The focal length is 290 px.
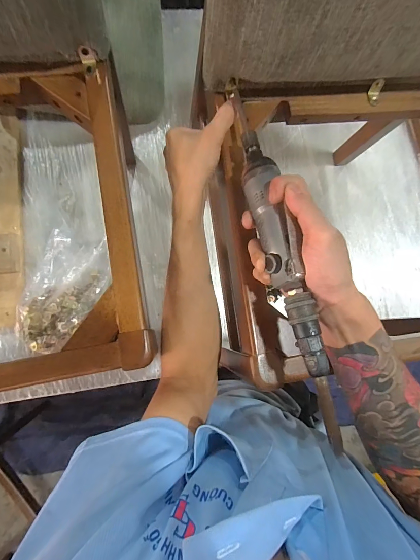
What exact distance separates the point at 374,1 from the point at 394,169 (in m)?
0.682

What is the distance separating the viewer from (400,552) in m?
0.201

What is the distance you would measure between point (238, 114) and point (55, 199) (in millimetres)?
561

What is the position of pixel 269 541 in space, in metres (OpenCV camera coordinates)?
(0.039, 0.171, 0.191)

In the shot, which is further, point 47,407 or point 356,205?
point 47,407

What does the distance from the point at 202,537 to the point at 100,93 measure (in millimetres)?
431

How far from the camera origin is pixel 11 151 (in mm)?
713

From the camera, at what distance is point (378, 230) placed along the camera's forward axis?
0.808 metres

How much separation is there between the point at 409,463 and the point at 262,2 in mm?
450

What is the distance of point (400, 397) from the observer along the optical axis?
277 millimetres

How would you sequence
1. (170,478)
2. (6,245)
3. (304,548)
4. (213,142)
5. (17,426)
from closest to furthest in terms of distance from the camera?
(304,548) → (170,478) → (213,142) → (6,245) → (17,426)

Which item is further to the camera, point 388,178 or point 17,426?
point 17,426

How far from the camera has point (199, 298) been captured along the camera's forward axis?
363 millimetres

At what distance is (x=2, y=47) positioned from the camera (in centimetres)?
30.8

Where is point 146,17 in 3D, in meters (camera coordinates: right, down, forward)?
(-0.164, -0.676, 0.751)

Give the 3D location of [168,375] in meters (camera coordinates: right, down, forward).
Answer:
(-0.050, 0.116, 0.353)

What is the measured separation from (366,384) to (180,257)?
0.237 m

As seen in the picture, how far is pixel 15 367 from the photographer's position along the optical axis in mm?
285

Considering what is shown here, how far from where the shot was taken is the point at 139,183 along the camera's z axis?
0.756m

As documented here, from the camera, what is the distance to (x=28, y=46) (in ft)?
1.026

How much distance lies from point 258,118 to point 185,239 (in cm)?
18.4

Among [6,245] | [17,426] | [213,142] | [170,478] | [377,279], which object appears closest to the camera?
[170,478]
